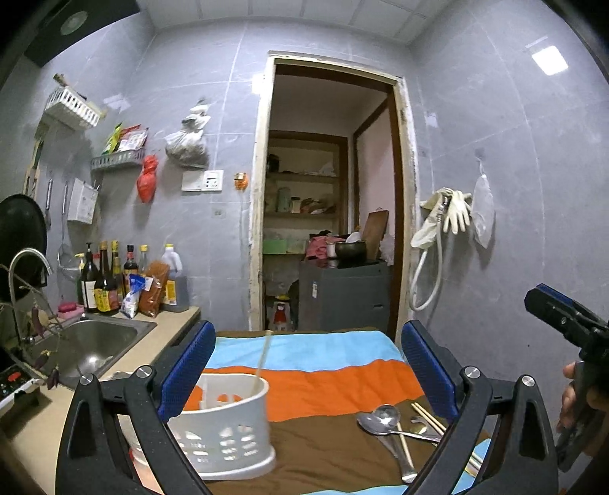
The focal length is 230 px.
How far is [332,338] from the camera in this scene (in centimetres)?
59.4

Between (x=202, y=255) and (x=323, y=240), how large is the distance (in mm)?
1254

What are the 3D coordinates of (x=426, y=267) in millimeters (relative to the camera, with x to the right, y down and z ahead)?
(583, 51, 1026)

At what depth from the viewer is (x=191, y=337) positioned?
0.293 feet

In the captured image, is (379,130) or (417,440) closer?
(417,440)

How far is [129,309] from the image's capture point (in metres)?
0.642

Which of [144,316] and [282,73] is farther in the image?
[282,73]

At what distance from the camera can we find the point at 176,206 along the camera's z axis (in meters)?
0.829

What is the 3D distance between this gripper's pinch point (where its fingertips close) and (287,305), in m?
1.924

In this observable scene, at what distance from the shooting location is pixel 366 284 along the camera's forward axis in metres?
1.407

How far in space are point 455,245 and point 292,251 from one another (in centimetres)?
154.4

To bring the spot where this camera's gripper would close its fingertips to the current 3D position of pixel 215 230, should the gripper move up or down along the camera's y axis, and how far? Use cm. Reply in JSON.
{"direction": "up", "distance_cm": 14.0}

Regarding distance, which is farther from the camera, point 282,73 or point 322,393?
point 282,73

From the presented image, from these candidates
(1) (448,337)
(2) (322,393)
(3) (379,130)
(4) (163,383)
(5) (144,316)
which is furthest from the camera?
(3) (379,130)

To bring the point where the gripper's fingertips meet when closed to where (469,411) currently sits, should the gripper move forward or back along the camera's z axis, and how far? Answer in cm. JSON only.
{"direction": "back", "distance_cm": 8.5}

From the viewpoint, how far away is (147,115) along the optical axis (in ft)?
2.479

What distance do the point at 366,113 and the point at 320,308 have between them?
169.0 centimetres

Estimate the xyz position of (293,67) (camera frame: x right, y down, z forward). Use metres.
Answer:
(-0.065, -0.999, 0.934)

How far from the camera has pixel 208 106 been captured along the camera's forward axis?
0.815m

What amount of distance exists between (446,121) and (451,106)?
8.8 centimetres

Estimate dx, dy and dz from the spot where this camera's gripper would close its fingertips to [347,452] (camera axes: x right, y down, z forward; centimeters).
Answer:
(5.6, 22.4, 9.5)

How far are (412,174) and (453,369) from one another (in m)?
1.152

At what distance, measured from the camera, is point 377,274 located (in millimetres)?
1424

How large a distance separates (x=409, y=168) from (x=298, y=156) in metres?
1.494

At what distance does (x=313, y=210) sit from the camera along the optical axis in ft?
7.485

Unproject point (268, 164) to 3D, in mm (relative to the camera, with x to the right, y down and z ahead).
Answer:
(-371, -903, 2147)

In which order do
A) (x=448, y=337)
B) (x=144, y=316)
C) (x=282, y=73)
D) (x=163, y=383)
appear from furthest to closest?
(x=282, y=73) > (x=448, y=337) > (x=144, y=316) > (x=163, y=383)
